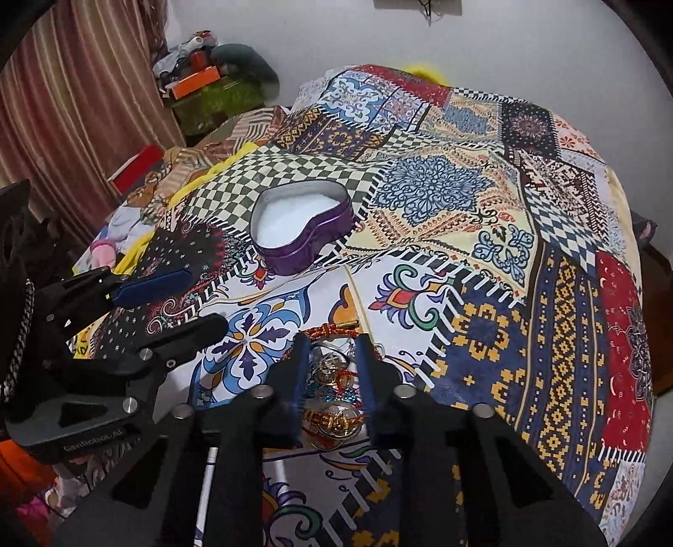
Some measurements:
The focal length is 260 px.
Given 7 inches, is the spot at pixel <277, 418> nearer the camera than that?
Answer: Yes
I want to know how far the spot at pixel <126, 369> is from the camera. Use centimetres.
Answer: 8.1 centimetres
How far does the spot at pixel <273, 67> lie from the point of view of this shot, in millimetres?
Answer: 1195 millimetres
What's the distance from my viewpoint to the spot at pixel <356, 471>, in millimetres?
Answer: 92 millimetres
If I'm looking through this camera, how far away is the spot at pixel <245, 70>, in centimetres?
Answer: 112.7 centimetres
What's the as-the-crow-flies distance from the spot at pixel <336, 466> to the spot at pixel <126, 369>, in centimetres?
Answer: 10.2 centimetres
